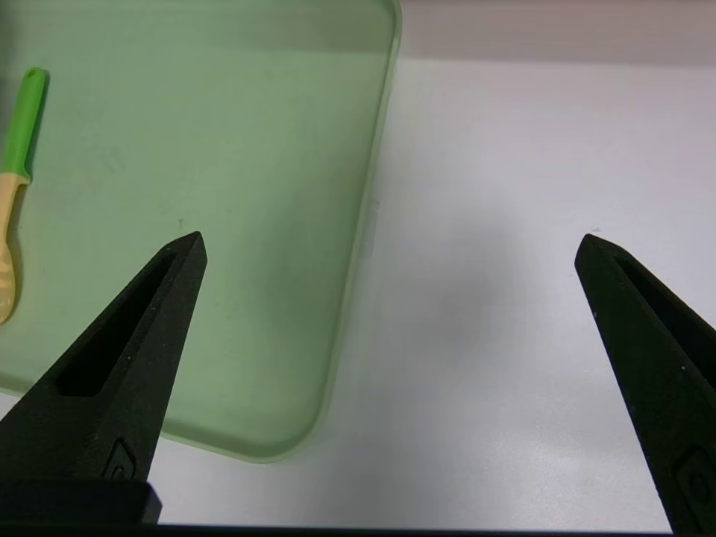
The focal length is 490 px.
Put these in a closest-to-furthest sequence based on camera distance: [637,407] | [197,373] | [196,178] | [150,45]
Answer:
[637,407] < [197,373] < [196,178] < [150,45]

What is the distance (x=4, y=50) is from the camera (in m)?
0.33

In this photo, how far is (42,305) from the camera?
0.28m

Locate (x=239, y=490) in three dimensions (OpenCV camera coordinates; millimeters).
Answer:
(-60, 111, 240)

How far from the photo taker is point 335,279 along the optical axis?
0.824ft

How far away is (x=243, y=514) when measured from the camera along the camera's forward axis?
23.7 cm

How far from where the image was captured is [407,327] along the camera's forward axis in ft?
0.79

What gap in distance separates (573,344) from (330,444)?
124 mm

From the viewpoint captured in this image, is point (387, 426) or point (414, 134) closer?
point (387, 426)

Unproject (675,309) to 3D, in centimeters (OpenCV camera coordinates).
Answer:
(5.8, 0.8, 8.9)

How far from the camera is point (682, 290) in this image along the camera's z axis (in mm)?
220

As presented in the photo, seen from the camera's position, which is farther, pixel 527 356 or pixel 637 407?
pixel 527 356

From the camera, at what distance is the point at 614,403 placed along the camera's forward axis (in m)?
0.21

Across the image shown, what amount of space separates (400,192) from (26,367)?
0.24 meters

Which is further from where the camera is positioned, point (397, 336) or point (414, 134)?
point (414, 134)

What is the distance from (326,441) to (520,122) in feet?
0.62

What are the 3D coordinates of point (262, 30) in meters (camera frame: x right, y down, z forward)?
(-0.058, -0.145, 0.293)

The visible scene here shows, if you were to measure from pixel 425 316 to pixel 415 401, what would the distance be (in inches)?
1.62

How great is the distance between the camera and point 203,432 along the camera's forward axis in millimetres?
248

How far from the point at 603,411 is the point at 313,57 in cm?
24.0

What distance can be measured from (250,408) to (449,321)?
0.11 m

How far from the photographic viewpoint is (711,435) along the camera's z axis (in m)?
0.07

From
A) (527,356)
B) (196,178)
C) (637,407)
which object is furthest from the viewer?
(196,178)
